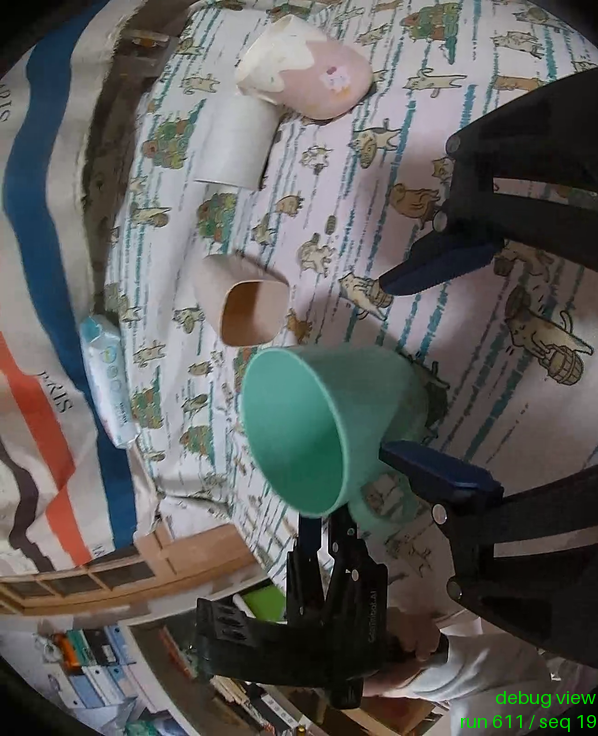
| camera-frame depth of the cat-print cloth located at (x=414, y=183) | 14.4 centimetres |
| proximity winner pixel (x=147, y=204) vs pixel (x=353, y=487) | Pixel (x=353, y=487) |
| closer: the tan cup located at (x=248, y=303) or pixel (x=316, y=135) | Pixel (x=316, y=135) |
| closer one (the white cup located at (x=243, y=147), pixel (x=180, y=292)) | The white cup located at (x=243, y=147) |
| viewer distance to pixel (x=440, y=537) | 16.6 centimetres |
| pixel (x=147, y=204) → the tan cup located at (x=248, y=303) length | 18.7 centimetres |
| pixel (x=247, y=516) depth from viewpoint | 46.1 centimetres |
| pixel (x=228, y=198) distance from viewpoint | 32.3 centimetres |
